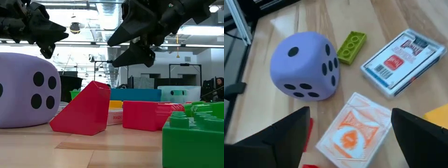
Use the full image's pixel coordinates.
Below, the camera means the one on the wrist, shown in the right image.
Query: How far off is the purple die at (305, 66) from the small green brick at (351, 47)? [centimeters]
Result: 11.5 centimeters
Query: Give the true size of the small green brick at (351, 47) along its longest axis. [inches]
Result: 2.7 inches
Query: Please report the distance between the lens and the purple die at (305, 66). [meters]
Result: 0.194 meters
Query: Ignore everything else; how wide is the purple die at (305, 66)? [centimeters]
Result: 10.3 centimeters
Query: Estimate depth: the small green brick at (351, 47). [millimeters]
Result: 277 millimeters
